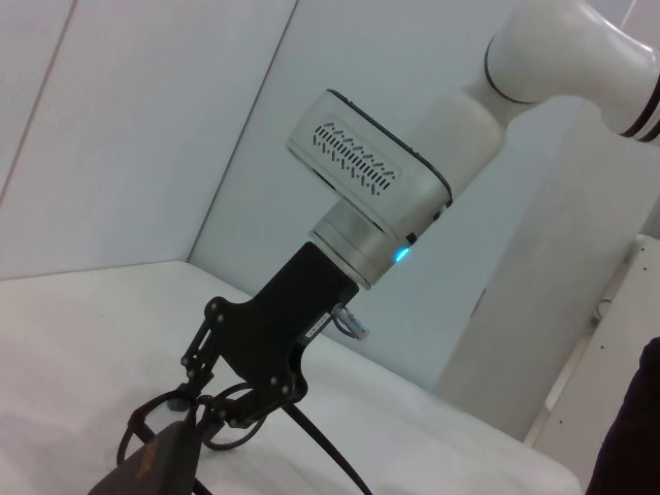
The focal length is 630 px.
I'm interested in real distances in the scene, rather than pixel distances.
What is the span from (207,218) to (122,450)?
0.501m

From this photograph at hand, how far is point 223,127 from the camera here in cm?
79.8

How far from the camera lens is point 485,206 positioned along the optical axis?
807 mm

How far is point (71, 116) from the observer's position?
54.0 centimetres

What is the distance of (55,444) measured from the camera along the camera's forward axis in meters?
0.385

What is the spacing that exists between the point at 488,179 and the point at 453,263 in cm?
11.6

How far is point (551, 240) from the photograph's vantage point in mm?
1905

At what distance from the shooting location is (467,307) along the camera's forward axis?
2.702 feet

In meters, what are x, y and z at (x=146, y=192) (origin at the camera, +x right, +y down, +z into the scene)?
(-0.197, -0.065, 0.704)

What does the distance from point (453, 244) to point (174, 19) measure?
1.417 ft

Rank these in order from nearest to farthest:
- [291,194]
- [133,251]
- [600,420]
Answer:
1. [133,251]
2. [291,194]
3. [600,420]

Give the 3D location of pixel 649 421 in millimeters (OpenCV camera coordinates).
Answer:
(555, 291, 1082)

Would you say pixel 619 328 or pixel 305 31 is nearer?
pixel 305 31

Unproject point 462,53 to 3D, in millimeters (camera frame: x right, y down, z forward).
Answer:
(174, -248, 791)

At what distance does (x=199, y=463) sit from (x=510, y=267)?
1.638 metres

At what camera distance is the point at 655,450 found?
1.053m

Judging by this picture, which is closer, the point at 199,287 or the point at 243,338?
the point at 243,338

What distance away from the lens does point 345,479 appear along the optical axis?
19.80 inches

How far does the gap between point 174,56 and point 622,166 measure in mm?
1595

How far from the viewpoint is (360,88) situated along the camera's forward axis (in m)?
0.818

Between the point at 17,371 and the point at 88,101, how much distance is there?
239 mm

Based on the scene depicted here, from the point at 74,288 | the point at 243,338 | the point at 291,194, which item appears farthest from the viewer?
the point at 291,194

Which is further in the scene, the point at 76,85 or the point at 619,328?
the point at 619,328
